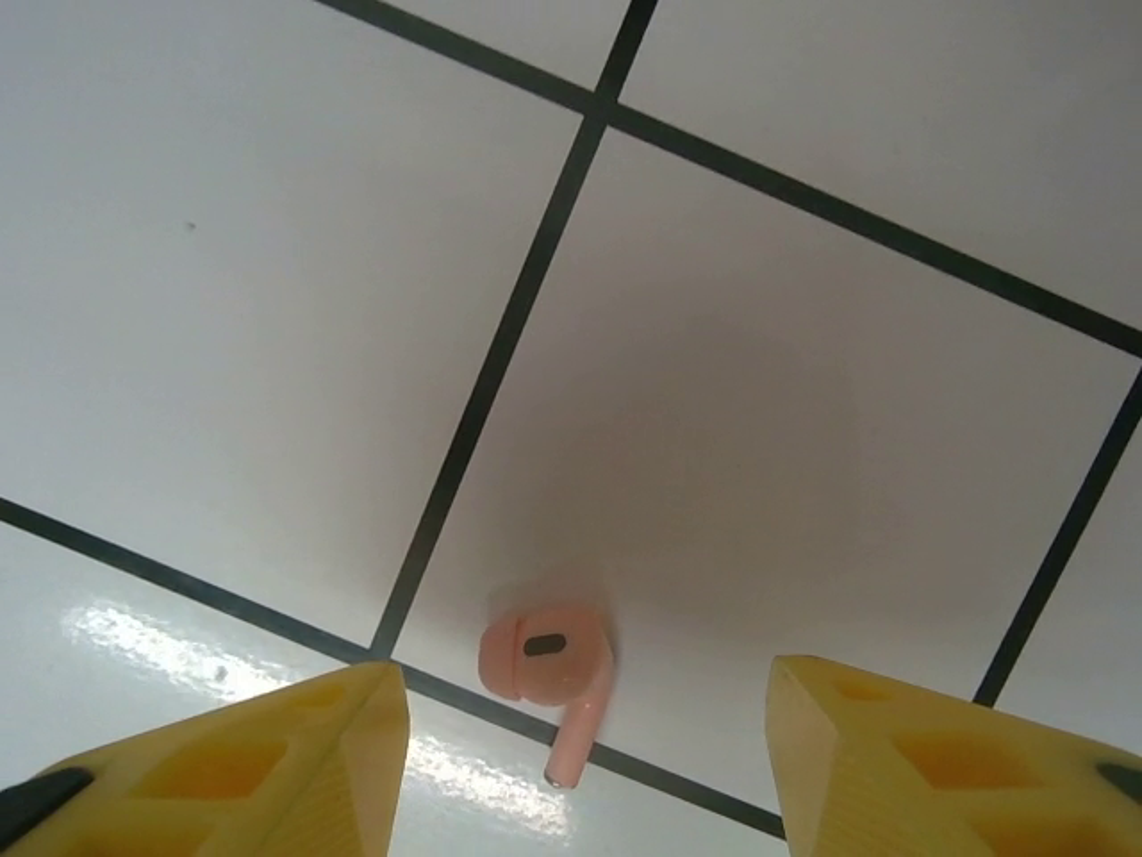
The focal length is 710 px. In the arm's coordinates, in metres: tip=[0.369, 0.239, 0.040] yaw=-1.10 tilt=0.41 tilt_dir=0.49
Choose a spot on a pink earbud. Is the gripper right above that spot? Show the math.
Pink earbud: at (541, 665)
Where the gripper would land: (586, 654)
Offset right in the picture ~ -0.006 m
Offset up in the picture ~ -0.001 m
Picture right, in the arm's axes = (cos(yaw), sin(yaw)) = (cos(-1.10), sin(-1.10)) = (0.454, -0.891)
Picture up, in the arm's axes = (-sin(yaw), cos(yaw)) = (0.891, 0.454)
Move = offset right * picture right + offset up * picture up = -0.006 * (0.454, -0.891) + (-0.001) * (0.891, 0.454) = (-0.004, 0.005) m
Target = tip + move = (0.369, 0.239) + (-0.004, 0.005) = (0.365, 0.244) m
Length of the move = sqrt((-0.004)**2 + 0.005**2) = 0.006 m
Lined up (within 0.02 m)? 0.006 < 0.02, so yes
